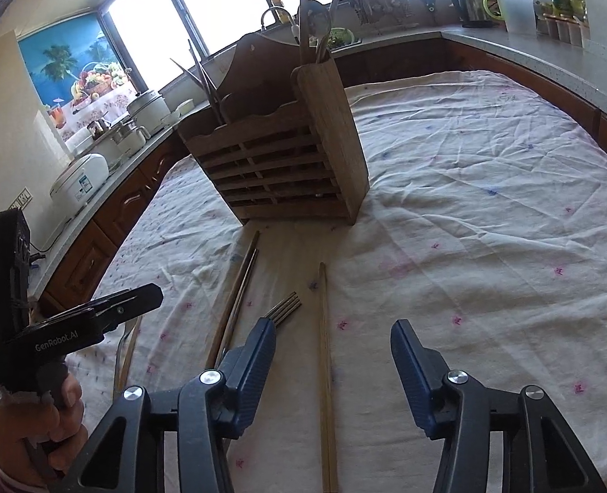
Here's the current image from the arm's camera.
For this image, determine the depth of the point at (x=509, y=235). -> Roughly 0.159 m
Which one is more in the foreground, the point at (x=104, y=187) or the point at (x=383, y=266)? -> The point at (x=383, y=266)
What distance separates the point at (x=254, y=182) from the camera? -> Roughly 0.251 m
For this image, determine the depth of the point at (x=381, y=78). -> Roughly 0.997 m
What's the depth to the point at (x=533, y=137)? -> Roughly 0.213 m
